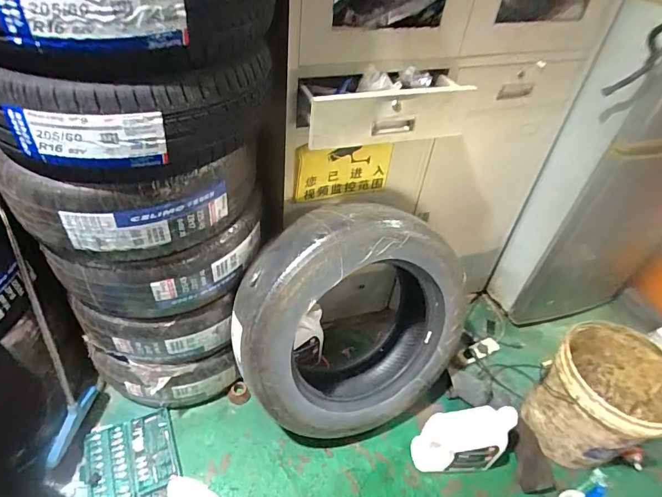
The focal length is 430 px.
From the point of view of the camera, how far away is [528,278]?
1.694m

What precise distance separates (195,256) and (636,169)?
126.7cm

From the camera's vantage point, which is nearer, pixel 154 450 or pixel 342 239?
pixel 342 239

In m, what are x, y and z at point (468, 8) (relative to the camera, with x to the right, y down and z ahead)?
(0.324, -0.572, 1.055)

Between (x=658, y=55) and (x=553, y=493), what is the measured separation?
118.3cm

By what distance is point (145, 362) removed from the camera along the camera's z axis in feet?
3.990

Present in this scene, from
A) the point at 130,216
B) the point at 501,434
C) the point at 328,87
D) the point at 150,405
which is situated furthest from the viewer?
the point at 150,405

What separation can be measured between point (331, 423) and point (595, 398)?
70.1cm

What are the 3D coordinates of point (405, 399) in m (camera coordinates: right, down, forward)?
(0.221, 0.458, 1.327)

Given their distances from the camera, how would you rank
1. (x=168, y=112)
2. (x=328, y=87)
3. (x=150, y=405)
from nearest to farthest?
(x=168, y=112), (x=328, y=87), (x=150, y=405)

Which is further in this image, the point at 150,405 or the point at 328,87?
the point at 150,405

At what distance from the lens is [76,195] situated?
78.7cm

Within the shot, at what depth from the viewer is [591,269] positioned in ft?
5.817

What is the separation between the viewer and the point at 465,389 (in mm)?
1529

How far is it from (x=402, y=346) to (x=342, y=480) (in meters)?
0.483

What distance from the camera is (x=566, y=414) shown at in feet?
4.144

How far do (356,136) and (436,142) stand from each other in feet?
1.622

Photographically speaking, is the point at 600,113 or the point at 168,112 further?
the point at 600,113

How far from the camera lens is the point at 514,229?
1.643 m

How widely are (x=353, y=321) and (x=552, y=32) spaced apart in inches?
43.65

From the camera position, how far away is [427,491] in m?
1.320

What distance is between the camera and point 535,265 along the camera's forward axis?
167.6cm

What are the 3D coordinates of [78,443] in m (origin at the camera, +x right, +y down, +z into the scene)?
(-0.788, 0.608, 1.273)
